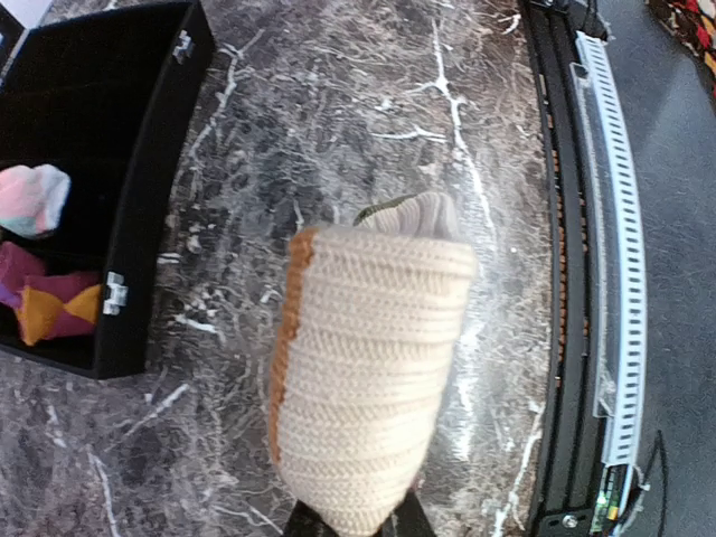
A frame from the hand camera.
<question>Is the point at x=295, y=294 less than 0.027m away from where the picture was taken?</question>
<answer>nope</answer>
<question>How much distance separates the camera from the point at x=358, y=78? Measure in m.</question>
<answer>About 0.357m from the camera.</answer>
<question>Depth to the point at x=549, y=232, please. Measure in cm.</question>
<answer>Depth: 33.5cm.</answer>
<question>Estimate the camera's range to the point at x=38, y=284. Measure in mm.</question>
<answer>Somewhere near 233mm.</answer>
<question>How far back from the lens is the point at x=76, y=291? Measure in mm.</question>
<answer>Estimated at 255mm.</answer>
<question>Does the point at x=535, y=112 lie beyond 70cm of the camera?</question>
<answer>nope</answer>
